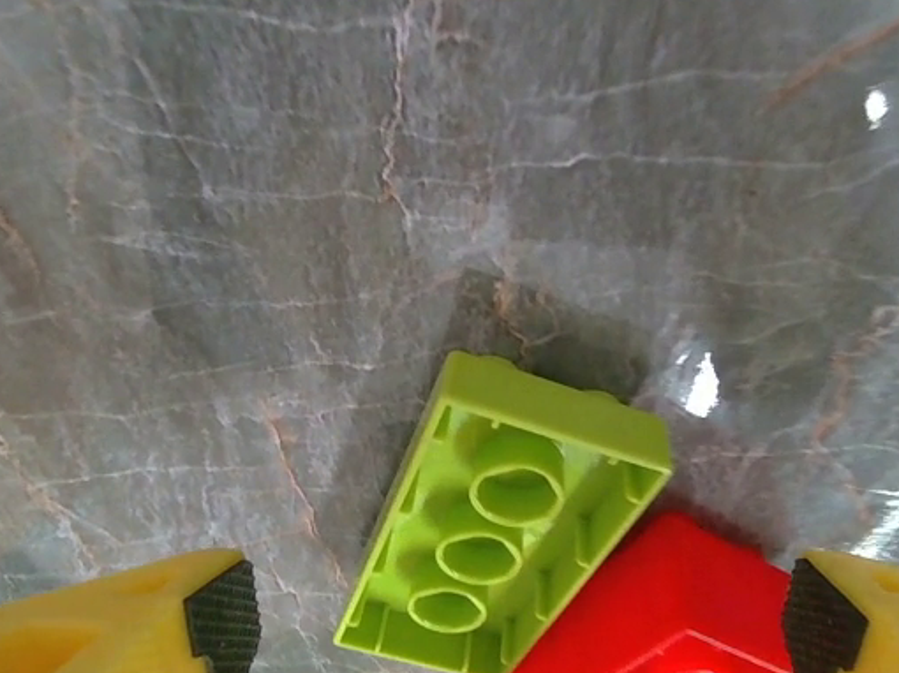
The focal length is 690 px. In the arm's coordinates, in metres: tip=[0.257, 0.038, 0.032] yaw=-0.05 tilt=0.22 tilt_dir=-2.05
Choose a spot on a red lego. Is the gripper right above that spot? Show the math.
Red lego: at (663, 656)
Spot straight below the gripper: (523, 534)
Gap right in the image ≈ 0.022 m
Gap up in the image ≈ -0.019 m
Image right, in the arm's axes = (cos(yaw), sin(yaw)) = (cos(-0.05), sin(-0.05)) = (0.999, -0.050)
Image up, in the arm's axes = (-sin(yaw), cos(yaw)) = (0.050, 0.999)
Move = gap right × image right + gap up × image up = 0.022 × (0.999, -0.050) + (-0.019) × (0.050, 0.999) = (0.021, -0.020) m
Target = tip + move = (0.257, 0.038) + (0.021, -0.020) = (0.278, 0.018) m
Distance to move = √(0.021² + (-0.020)²) = 0.029 m
Lined up (within 0.02 m)? 0.029 ≥ 0.02, so no
